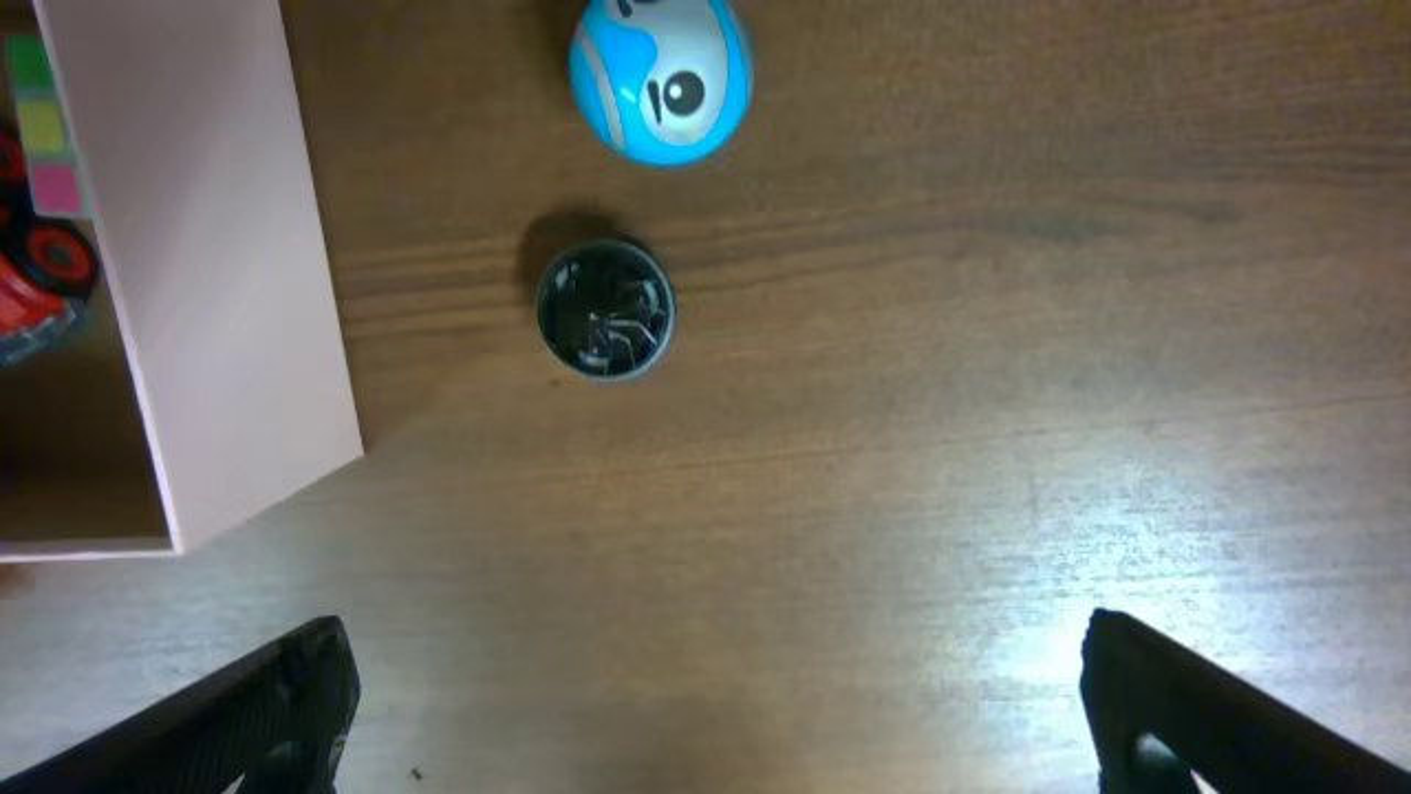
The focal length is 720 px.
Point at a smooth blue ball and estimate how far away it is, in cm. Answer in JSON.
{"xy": [658, 58], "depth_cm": 20.9}
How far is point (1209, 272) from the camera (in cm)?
26.7
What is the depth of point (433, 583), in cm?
32.4
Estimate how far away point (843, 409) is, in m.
0.290
